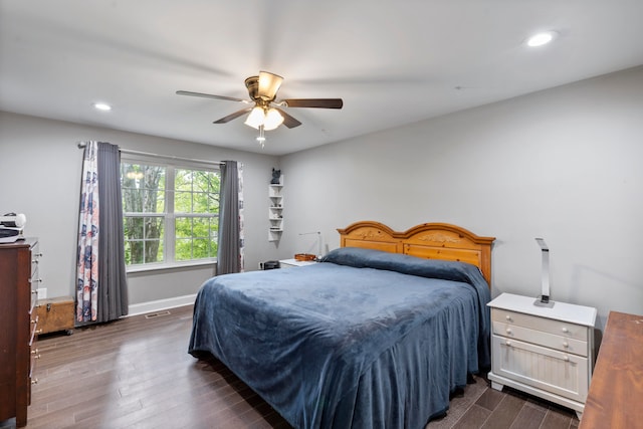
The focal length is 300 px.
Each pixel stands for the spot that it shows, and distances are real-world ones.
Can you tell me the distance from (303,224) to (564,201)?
3.46 m

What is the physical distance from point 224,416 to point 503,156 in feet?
10.5

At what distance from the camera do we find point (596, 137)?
238 cm

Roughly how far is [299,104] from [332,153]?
2.40 metres

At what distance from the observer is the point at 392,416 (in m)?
1.57

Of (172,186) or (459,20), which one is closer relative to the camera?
(459,20)

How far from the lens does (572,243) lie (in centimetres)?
248

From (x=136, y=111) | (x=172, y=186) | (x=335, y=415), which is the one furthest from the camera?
(x=172, y=186)

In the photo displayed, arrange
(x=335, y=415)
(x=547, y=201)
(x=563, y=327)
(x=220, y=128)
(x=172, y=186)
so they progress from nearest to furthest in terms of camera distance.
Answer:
(x=335, y=415) < (x=563, y=327) < (x=547, y=201) < (x=220, y=128) < (x=172, y=186)

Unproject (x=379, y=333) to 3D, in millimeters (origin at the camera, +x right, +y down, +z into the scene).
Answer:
(319, 654, 1639)

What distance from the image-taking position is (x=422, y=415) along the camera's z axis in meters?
1.80

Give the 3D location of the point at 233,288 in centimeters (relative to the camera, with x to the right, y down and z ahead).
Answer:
(-73, 62, 247)

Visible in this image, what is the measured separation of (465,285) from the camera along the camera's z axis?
2.56 metres

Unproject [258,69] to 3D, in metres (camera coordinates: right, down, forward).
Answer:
(-0.48, -1.10, 2.26)

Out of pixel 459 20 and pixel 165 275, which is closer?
pixel 459 20

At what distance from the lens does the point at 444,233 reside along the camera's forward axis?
10.7 ft

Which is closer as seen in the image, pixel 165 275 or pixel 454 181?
pixel 454 181

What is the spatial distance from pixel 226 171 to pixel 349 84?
279 cm

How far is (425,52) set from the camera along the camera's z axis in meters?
2.04

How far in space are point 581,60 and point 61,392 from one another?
14.9ft

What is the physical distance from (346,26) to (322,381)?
78.6 inches

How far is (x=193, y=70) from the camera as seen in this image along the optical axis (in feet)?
7.50

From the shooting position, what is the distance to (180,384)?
2367 millimetres
